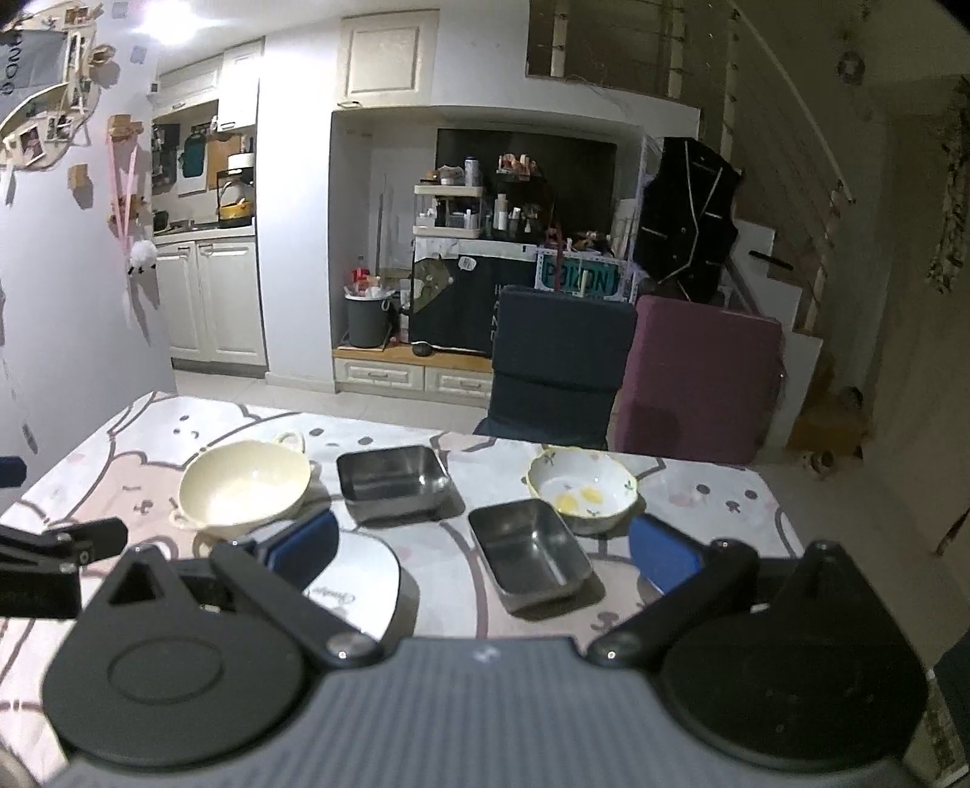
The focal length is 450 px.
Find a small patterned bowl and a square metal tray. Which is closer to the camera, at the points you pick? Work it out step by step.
Small patterned bowl: at (587, 485), depth ≈ 62.2 cm
Square metal tray: at (537, 562), depth ≈ 49.4 cm
Comparison: 49.4 < 62.2
Closer to the camera: square metal tray
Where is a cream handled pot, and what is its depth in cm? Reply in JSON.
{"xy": [244, 485], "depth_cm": 55.0}
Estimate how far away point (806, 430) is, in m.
2.218
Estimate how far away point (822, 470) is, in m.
2.029
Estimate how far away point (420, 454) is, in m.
0.609
